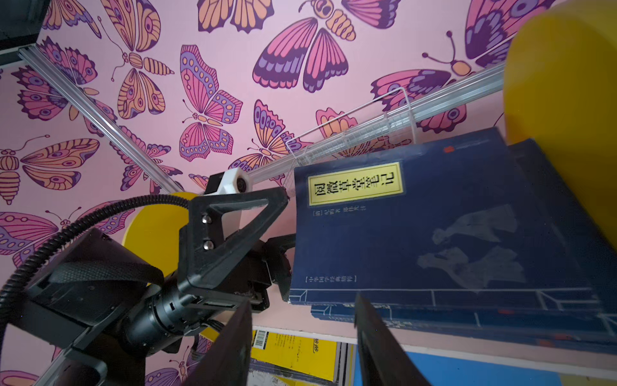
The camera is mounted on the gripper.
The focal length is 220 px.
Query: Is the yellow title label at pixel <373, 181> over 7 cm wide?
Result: no
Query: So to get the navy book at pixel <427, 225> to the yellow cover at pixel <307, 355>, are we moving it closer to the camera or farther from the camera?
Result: farther
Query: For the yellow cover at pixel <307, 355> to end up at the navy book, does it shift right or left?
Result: right
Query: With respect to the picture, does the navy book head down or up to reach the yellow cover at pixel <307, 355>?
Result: down
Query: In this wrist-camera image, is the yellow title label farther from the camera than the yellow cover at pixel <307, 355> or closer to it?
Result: closer
